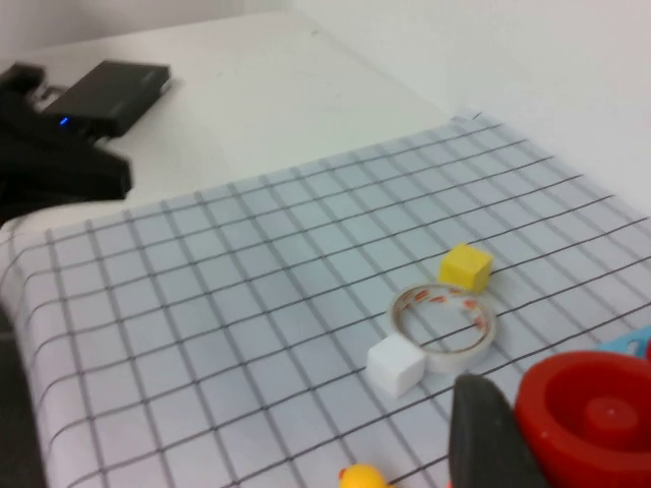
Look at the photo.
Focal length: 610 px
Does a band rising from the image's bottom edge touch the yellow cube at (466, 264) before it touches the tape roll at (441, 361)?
no
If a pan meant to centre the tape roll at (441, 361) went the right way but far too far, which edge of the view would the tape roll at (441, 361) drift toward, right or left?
left
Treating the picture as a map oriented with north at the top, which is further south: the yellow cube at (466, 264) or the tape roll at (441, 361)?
the tape roll
